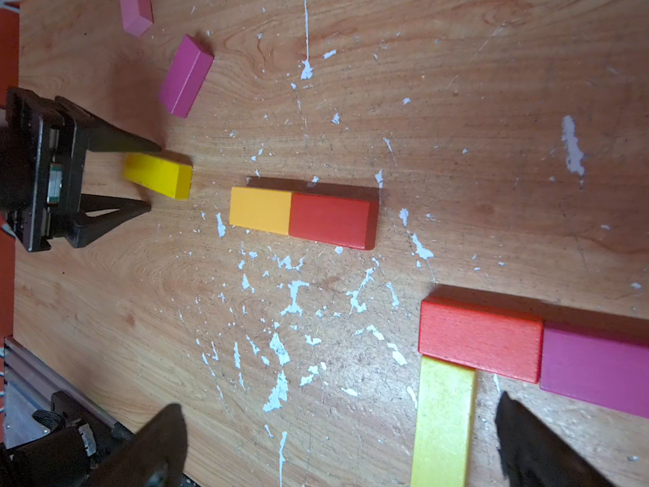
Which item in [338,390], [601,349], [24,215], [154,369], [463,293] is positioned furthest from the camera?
[154,369]

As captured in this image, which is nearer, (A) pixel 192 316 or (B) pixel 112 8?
(A) pixel 192 316

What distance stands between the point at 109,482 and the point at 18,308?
2.254 feet

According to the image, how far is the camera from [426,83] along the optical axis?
19.1cm

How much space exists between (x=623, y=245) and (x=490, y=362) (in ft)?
0.262

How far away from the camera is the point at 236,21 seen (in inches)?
10.95

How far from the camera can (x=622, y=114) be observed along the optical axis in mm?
142

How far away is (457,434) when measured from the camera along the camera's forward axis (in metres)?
0.175

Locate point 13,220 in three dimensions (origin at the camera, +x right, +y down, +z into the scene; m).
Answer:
(-0.257, -0.018, 0.285)

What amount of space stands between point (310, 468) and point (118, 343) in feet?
0.913

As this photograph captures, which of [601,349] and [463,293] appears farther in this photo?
[463,293]

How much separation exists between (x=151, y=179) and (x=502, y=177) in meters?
0.304

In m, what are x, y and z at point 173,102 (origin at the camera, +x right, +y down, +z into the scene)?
(-0.136, -0.119, 0.302)

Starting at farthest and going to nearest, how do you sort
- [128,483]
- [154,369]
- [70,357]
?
[70,357]
[154,369]
[128,483]

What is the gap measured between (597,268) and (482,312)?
56 millimetres

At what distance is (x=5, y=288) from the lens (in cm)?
61.1

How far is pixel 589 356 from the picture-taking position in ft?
0.461

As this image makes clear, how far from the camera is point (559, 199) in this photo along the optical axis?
156 mm

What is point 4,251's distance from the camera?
0.597 meters

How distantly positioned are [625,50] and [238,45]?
0.263 metres

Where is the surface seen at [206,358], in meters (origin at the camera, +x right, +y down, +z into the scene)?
(-0.107, 0.098, 0.311)

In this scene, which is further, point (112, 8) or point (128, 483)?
point (112, 8)

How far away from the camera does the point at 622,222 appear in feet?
0.470
